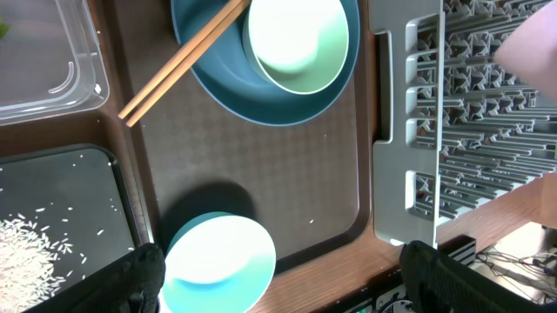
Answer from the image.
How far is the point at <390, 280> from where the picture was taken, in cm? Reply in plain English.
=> In this image, the depth of the point at <390, 280> is roughly 48.4 centimetres.
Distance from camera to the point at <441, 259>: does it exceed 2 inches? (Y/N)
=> Y
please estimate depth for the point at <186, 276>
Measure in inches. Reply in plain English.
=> Relative to the camera, the point at <186, 276> sits at a depth of 12.5 inches.
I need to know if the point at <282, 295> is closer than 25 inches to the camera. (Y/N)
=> Y
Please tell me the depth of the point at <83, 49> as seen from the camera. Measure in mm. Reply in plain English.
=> Along the camera's viewing axis, the point at <83, 49> is 239 millimetres out.
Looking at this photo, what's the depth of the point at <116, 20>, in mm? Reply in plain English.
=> Looking through the camera, the point at <116, 20> is about 250 millimetres away.
